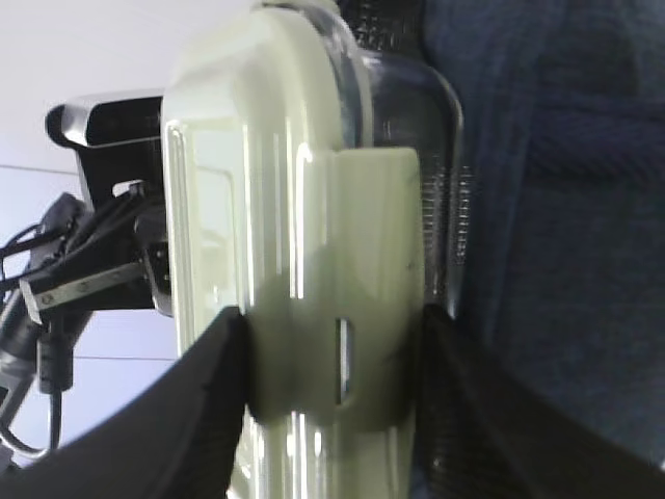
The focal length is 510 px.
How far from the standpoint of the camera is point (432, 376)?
97 mm

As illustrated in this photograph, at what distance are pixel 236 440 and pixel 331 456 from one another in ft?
0.07

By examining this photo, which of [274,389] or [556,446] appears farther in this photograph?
[274,389]

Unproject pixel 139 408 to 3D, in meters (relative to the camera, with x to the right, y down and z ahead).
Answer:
(-0.030, 0.027, 0.078)

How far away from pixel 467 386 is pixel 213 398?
4.1cm

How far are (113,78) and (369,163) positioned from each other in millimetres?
743

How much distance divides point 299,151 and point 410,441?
0.06 meters

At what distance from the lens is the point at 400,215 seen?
3.41 inches

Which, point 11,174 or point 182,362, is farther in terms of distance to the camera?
point 11,174

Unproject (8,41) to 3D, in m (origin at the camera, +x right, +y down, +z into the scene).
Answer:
(-0.437, -0.254, 0.688)

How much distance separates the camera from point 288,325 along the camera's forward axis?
0.09m

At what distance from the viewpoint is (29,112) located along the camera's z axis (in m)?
0.73

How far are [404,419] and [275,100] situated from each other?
64mm

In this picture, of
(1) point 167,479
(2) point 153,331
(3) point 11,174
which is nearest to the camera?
(1) point 167,479

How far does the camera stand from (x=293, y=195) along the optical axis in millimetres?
88

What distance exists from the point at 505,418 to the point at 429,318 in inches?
1.40

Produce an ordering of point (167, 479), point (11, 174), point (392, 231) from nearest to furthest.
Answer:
point (167, 479) < point (392, 231) < point (11, 174)

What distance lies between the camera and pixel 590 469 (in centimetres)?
6.0

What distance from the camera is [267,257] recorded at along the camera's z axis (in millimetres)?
93

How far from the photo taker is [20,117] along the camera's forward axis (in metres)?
0.73

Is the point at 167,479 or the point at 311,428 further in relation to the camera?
the point at 311,428

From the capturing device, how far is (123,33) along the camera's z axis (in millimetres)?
703

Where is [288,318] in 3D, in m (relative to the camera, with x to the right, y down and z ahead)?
(-0.009, 0.016, 0.094)
